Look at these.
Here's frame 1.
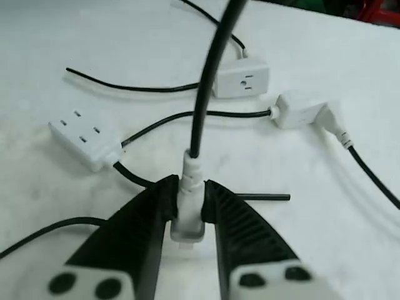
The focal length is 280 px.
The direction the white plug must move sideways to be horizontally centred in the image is right.
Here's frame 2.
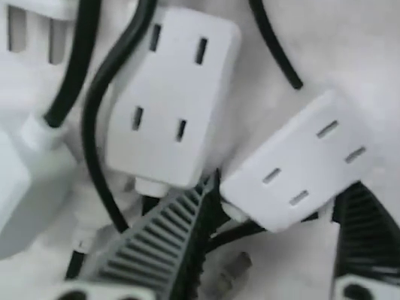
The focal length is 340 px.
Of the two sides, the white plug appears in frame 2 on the right.
